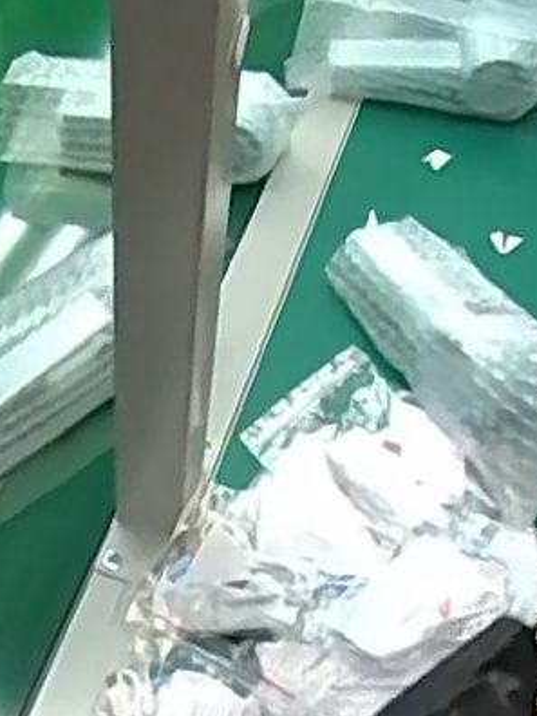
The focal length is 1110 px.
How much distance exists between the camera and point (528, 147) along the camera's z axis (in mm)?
826

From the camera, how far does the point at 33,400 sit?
0.616 meters

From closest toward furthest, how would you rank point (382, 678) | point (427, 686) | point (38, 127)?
point (427, 686) → point (382, 678) → point (38, 127)

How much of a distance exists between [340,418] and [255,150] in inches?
8.67

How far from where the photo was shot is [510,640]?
0.433 metres

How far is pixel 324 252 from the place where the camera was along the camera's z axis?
797mm

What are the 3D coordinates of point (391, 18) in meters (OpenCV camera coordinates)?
(0.090, -0.248, 0.797)

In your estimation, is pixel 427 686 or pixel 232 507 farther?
pixel 232 507

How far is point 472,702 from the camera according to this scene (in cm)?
40.3

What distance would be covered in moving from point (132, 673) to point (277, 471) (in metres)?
0.134

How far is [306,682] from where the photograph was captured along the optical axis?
1.787ft

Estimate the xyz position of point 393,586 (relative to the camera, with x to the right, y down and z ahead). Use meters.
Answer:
(0.061, 0.111, 0.561)

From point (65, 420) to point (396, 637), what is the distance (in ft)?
0.714

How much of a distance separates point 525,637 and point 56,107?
1.568 ft

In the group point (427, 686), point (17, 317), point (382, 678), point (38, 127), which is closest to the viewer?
point (427, 686)

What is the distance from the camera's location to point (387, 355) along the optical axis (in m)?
0.691

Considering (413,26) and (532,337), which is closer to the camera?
(532,337)

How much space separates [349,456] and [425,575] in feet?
0.293

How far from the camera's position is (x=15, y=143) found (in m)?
0.761

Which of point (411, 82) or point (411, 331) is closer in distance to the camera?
point (411, 331)

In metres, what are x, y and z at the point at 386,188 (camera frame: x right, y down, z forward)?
(0.084, -0.122, 0.793)

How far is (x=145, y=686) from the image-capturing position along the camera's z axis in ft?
1.818

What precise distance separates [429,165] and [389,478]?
294 mm
